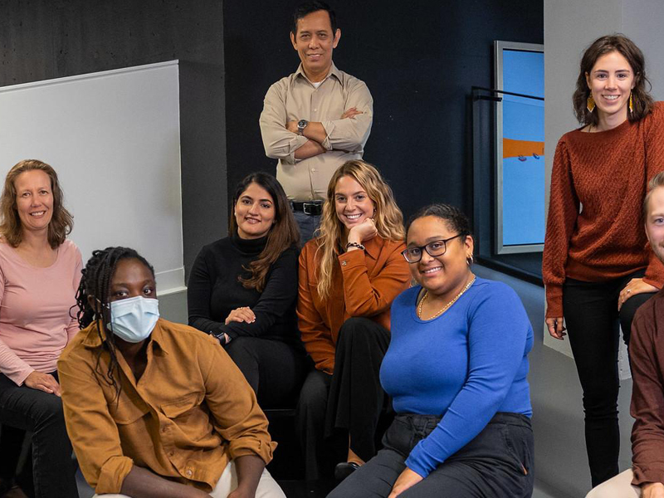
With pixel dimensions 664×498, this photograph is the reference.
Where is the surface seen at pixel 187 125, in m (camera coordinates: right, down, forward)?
(-0.83, -0.71, 5.19)

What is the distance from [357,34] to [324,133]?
1683mm

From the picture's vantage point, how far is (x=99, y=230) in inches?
197

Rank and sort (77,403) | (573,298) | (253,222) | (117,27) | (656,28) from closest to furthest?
(77,403) → (573,298) → (253,222) → (656,28) → (117,27)

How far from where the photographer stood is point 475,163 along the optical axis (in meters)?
6.14

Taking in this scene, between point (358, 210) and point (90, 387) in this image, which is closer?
point (90, 387)

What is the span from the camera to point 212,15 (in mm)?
4916

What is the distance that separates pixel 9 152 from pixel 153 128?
0.83 m

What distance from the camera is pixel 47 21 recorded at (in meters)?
6.35

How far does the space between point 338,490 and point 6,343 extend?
135 cm

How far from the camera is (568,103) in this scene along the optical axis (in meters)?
5.00

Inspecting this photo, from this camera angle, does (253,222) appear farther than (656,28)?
No

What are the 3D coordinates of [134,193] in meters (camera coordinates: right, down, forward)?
(-1.13, -0.32, 5.12)

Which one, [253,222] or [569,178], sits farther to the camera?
[253,222]

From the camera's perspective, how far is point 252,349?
3.12m

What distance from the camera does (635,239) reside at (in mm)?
2651

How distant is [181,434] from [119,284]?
1.32 feet

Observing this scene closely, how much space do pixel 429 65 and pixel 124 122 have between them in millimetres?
1952

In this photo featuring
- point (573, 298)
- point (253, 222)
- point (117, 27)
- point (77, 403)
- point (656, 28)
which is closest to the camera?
point (77, 403)

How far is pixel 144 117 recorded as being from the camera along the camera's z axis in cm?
514

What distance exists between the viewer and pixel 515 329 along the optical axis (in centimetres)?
231

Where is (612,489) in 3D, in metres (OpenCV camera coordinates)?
(0.65, 0.56, 2.20)

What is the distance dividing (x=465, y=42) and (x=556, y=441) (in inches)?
124
